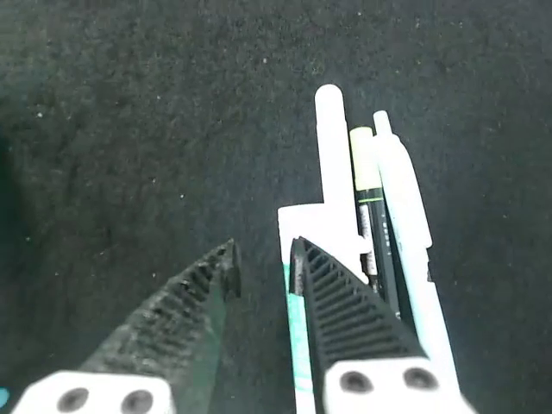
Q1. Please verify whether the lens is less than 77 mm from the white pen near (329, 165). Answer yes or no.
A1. no

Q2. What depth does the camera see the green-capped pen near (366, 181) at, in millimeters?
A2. approx. 167 mm

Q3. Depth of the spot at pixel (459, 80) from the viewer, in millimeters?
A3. approx. 177 mm

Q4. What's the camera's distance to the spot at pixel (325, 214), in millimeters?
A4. approx. 164 mm

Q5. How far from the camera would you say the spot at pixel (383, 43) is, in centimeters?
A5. approx. 17.7 cm

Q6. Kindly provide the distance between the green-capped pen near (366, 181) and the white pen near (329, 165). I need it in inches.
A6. approx. 0.7 in

